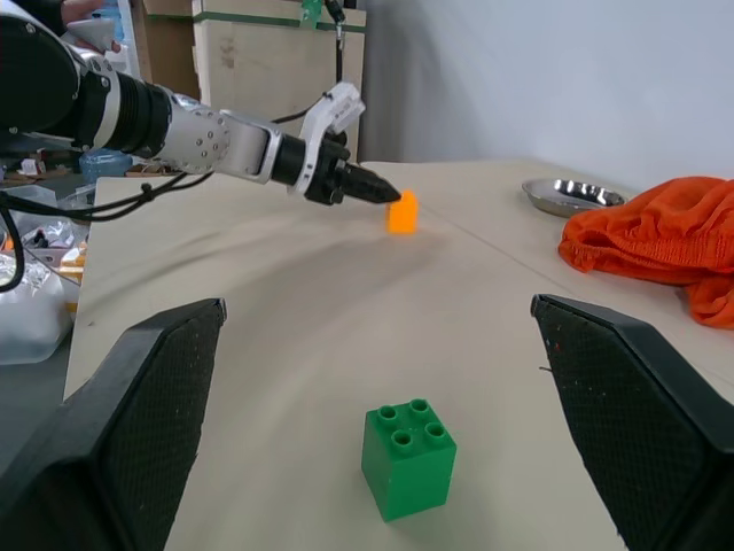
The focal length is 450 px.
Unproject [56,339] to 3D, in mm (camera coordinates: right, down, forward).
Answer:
(-884, 193, 1308)

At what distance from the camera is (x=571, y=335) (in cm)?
8.8

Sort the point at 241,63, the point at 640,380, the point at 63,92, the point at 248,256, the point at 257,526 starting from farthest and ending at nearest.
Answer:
the point at 241,63, the point at 248,256, the point at 63,92, the point at 257,526, the point at 640,380

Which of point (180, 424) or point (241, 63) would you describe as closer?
point (180, 424)

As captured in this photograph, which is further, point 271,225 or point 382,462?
point 271,225

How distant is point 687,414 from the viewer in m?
0.060

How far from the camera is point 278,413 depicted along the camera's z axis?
0.844ft

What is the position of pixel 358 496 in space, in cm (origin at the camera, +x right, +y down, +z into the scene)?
(-0.2, 10.6, 21.4)

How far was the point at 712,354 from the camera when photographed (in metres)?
0.343

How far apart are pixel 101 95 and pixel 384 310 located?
253 millimetres

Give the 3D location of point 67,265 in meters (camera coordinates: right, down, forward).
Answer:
(-0.884, -0.021, 1.355)

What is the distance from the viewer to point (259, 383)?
0.278 metres

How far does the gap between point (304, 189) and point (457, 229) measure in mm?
197

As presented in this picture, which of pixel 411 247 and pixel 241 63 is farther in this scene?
pixel 241 63

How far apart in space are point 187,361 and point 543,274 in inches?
16.59

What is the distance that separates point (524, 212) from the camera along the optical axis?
62.0 centimetres

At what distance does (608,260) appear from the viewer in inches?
17.82

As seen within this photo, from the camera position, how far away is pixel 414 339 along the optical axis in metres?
0.333

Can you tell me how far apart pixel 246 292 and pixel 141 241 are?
15.2 centimetres

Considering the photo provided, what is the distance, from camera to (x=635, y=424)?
6.8 cm

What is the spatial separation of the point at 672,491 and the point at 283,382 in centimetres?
24.0

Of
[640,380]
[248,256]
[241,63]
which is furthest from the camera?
[241,63]

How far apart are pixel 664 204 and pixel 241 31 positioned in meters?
1.148
